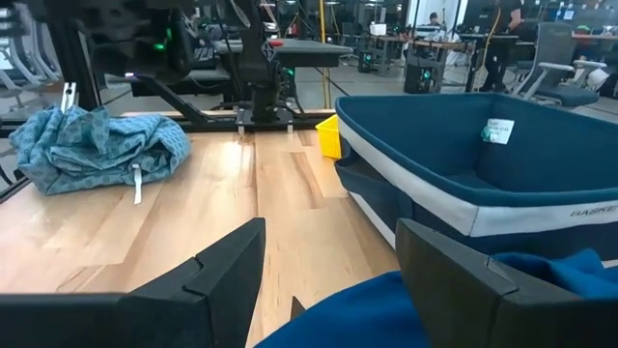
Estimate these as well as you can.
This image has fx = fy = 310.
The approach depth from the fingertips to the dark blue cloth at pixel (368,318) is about 1.2 centimetres.
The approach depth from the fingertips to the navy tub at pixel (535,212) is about 8.4 centimetres.
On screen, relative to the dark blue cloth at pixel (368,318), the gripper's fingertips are higher.
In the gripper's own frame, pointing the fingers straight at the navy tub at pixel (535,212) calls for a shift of 13.8 centimetres to the right and 3.7 centimetres down.
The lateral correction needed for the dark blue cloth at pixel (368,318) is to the right.
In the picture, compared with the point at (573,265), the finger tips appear higher.
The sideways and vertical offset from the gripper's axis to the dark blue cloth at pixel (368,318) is 1.7 centimetres to the right and 5.3 centimetres down.
